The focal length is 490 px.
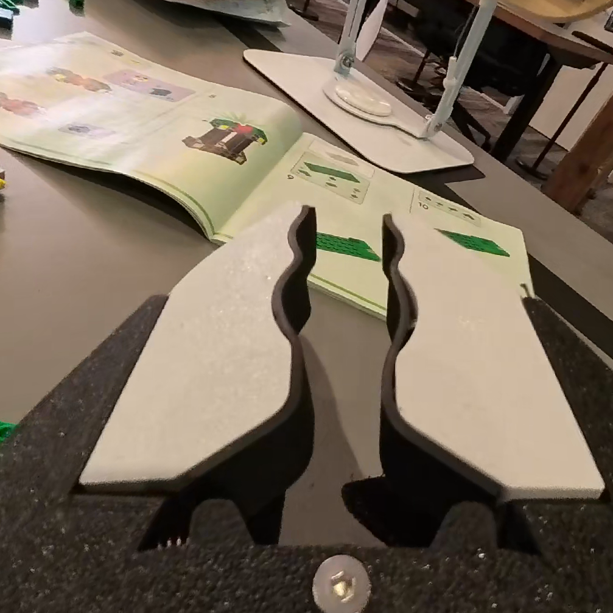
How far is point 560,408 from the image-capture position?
72 mm

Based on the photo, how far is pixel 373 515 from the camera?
18.1cm

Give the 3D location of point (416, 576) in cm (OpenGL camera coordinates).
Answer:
(1.2, -2.7, -5.3)

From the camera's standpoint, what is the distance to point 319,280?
258 mm

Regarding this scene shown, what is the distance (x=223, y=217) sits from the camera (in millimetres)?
267

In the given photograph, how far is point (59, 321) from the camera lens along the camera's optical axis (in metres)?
0.195

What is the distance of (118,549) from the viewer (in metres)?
0.062

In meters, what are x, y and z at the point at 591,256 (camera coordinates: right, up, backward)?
(0.257, 0.047, -0.416)

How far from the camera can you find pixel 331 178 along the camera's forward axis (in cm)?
34.5

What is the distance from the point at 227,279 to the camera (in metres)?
0.100

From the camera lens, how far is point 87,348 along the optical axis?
191 mm

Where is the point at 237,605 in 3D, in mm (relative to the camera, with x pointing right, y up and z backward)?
(-6, -29, -53)
